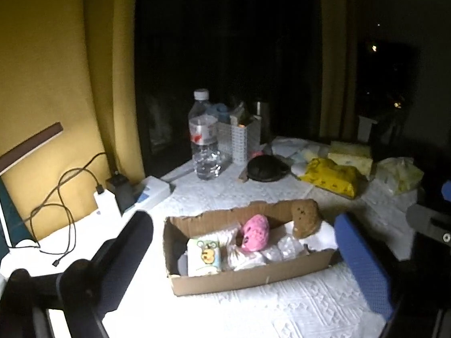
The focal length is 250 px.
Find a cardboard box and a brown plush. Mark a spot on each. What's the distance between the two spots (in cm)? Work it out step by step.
Cardboard box: at (179, 228), depth ~ 40.6 cm
Brown plush: at (307, 218), depth ~ 38.5 cm
Difference in the image plane ~ 21.7 cm
Depth difference = 40.6 - 38.5 = 2.1 cm
Total distance = sqrt(difference in the image plane**2 + depth difference**2) = sqrt(21.7**2 + 2.1**2) = 21.8 cm
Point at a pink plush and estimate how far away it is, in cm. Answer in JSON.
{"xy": [255, 230], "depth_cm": 38.8}
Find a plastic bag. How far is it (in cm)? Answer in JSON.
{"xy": [398, 174], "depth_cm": 55.0}
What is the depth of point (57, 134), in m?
0.217
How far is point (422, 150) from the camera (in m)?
1.791
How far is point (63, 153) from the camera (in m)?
0.353
